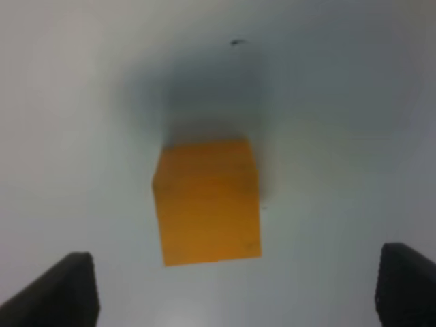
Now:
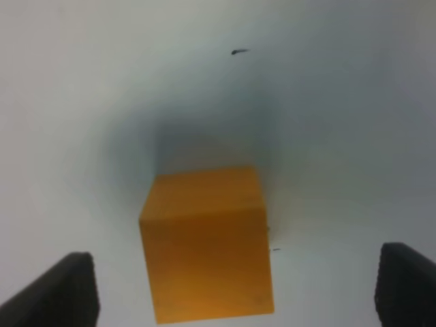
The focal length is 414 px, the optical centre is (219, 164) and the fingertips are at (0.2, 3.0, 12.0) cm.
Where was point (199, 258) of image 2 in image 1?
[200, 215]
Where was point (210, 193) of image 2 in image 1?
[209, 163]
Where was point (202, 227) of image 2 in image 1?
[203, 191]
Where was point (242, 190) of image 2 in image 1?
[237, 159]
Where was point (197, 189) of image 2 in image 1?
[197, 159]
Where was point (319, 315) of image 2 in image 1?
[300, 259]
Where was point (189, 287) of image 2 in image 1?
[191, 239]
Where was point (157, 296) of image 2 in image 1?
[166, 244]
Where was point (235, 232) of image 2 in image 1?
[231, 194]
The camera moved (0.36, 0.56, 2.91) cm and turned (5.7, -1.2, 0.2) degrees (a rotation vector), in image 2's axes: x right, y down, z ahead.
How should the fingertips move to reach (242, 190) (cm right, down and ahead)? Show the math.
Same point in image 1: (237, 159)
Lens distortion: small
With the camera's turn undone = (237, 159) rotated by (-5.7, 1.2, -0.2) degrees = (246, 200)
Shift in y = 200 - 190 = 10 px
Pixels from centre = 200 - 164 = 36 px
Depth = (focal length × move down - pixels from centre × move ahead) / shift = (414 × 0.56 - 36 × 2.91) / 10 = (231.84 - 104.76) / 10 = 127.08 / 10 = 12.7 cm
Right of the camera = (x - centre x) × depth / focal length = (242 - 219) × 12.7 / 414 = 0.7 cm
Down from the camera = (y - centre y) × depth / focal length = (190 - 164) × 12.7 / 414 = 0.8 cm
Offset = (right, down, depth) - fingertips = (0.7, 0.8, 12.7) - (0.2, 3.0, 12.0) = (0.5, -2.2, 0.7) cm
Would closing now pinch that exact spot? maybe
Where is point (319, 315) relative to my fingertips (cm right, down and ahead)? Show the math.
Same point in image 1: (300, 259)
Lens distortion: small, but the point shifts too little to triangulate reliably
Depth ≈ 16.1 cm
Right of the camera = (x - centre x) × depth / focal length = (319 - 219) × 16.1 / 414 = 3.9 cm
Down from the camera = (y - centre y) × depth / focal length = (315 - 164) × 16.1 / 414 = 5.9 cm
Offset = (right, down, depth) - fingertips = (3.9, 5.9, 16.1) - (0.2, 3.0, 12.0) = (3.7, 2.9, 4.1) cm
Would closing now pinch that exact spot? no
